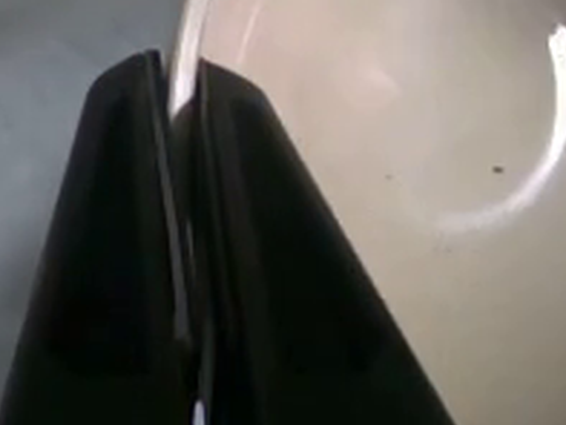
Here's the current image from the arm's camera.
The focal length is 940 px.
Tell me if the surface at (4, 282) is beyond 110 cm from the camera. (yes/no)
No.
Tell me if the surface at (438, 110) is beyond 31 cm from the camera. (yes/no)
No.
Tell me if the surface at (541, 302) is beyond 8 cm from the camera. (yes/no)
Yes.
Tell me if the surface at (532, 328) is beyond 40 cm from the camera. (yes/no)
No.
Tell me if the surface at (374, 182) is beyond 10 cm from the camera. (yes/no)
Yes.
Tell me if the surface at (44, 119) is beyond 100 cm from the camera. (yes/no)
No.
